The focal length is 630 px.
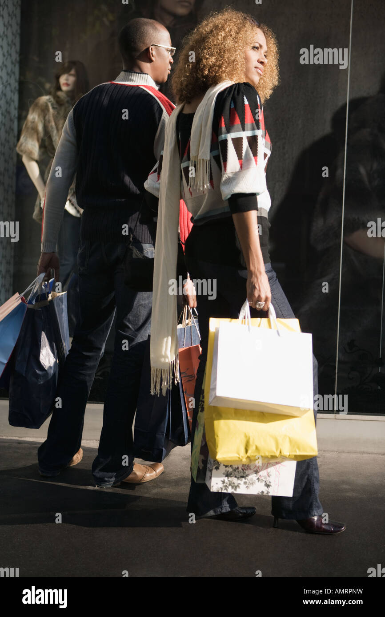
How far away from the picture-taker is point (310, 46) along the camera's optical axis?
399cm

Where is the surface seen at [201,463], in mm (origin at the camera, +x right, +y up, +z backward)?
(34, -584, -2379)

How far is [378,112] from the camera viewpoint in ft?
13.1

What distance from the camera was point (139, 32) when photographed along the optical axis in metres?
3.06

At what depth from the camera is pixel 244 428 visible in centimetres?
217

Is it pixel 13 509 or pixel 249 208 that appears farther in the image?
pixel 13 509

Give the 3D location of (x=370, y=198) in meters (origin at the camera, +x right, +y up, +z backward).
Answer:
(1.14, 0.71, -4.06)

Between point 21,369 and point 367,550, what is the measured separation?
1760 millimetres

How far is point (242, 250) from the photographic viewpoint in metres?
2.22

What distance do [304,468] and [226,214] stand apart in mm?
1029

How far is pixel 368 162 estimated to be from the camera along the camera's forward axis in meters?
4.04

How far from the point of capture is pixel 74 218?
4.28 metres

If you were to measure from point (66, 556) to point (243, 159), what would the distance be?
1582mm

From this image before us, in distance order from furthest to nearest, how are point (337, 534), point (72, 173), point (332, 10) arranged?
1. point (332, 10)
2. point (72, 173)
3. point (337, 534)

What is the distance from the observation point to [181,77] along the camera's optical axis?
7.98 feet

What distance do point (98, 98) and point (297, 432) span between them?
6.03ft

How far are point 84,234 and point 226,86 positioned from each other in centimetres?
113

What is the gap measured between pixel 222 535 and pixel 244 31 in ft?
6.43

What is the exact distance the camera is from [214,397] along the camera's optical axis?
83.8 inches

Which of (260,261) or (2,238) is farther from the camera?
(2,238)

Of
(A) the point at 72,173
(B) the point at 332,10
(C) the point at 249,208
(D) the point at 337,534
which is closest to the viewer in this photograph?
(C) the point at 249,208

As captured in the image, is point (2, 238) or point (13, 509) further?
point (2, 238)
